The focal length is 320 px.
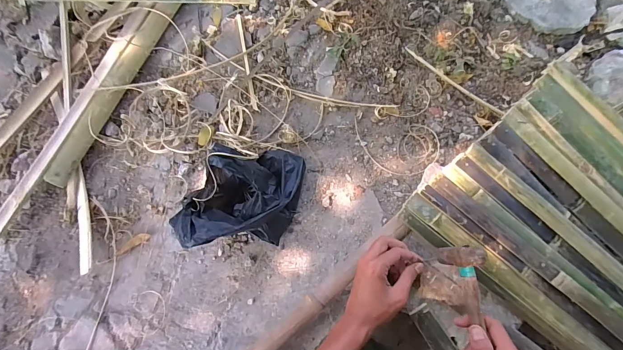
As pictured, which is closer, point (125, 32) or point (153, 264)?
point (153, 264)

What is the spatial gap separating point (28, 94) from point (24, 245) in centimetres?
32.6

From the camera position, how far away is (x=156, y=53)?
27.06 inches

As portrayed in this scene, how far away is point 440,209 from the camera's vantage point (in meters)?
0.53

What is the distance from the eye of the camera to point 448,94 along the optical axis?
2.213ft

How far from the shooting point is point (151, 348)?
0.56 meters

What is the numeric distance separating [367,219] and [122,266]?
0.48 m

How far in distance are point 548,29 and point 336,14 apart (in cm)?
46.1

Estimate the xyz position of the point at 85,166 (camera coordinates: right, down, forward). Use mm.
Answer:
(-462, -18, 651)

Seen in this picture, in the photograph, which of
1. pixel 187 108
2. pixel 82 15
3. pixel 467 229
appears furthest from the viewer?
pixel 82 15

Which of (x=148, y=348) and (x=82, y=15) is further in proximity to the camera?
(x=82, y=15)

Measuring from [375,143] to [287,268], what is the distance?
30.0 centimetres

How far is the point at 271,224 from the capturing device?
584mm

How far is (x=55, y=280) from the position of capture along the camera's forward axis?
61.1cm

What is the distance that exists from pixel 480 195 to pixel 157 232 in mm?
596

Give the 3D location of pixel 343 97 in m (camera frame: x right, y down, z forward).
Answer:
(0.067, -0.163, 0.672)

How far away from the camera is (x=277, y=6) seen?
0.71 metres

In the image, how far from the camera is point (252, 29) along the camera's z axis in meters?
0.68

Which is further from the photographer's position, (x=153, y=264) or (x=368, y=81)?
(x=368, y=81)

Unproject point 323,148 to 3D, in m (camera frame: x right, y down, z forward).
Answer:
(0.025, -0.054, 0.646)

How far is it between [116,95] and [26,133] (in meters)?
0.22

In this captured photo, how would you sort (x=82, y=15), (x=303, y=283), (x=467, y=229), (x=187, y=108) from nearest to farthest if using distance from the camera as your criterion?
(x=467, y=229) < (x=303, y=283) < (x=187, y=108) < (x=82, y=15)

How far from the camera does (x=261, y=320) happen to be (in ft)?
1.86
